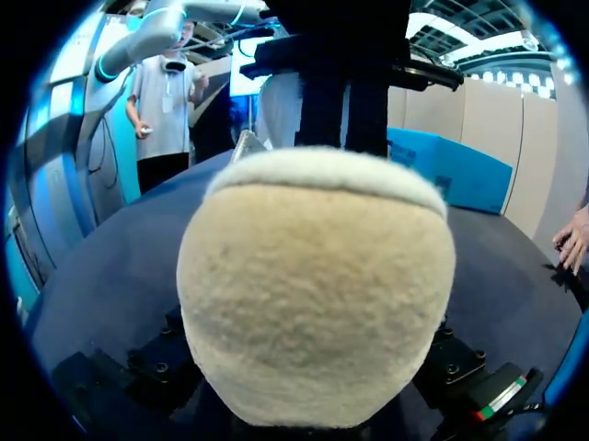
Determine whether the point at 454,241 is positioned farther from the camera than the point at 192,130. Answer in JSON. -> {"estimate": false}
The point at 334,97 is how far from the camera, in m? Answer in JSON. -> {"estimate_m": 0.081}
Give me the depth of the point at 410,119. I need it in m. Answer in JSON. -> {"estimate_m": 1.614}
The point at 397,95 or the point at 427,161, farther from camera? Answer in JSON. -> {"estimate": "point at 397,95"}
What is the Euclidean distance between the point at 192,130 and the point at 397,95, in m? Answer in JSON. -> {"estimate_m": 2.040}
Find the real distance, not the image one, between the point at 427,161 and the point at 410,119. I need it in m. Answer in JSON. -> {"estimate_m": 1.832}
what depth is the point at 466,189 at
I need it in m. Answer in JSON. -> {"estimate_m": 0.321}
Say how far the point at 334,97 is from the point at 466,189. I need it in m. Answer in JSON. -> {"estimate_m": 0.417}
